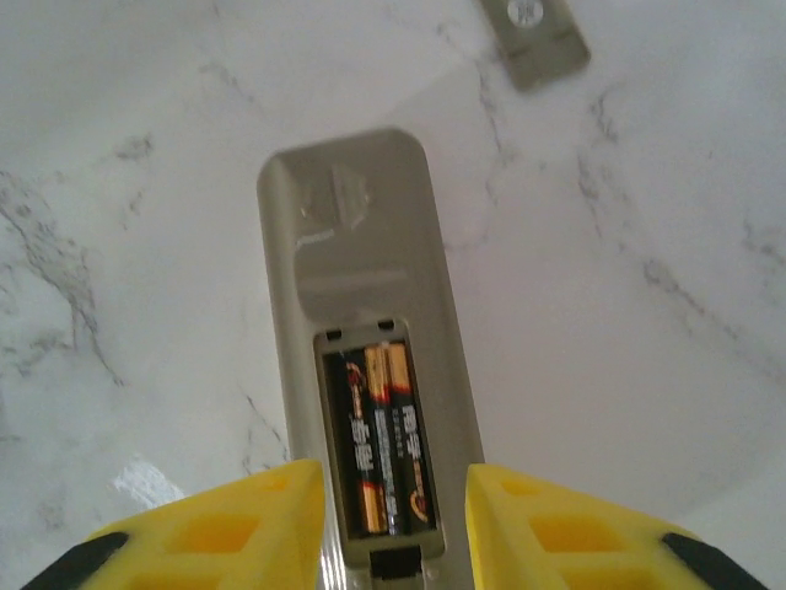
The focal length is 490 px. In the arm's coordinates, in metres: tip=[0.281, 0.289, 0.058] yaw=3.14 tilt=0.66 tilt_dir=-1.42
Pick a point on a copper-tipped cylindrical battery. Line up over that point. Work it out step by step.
Copper-tipped cylindrical battery: pixel (419, 507)
Going straight down, the gripper lands at: (406, 472)
Offset right in the picture ≈ 0.003 m
Offset up in the picture ≈ -0.008 m
Picture right, in the arm's axes = (cos(yaw), sin(yaw)) = (cos(3.14), sin(3.14)) = (-1.000, 0.002)
Picture up, in the arm's axes = (-sin(yaw), cos(yaw)) = (-0.002, -1.000)
Move = offset right × picture right + offset up × picture up = 0.003 × (-1.000, 0.002) + (-0.008) × (-0.002, -1.000) = (-0.003, 0.008) m
Target = tip + move = (0.281, 0.289) + (-0.003, 0.008) = (0.278, 0.297) m
Length of the move = √((-0.003)² + 0.008²) = 0.009 m
Lined up to begin with (within 0.02 m)? 0.009 < 0.02, so yes
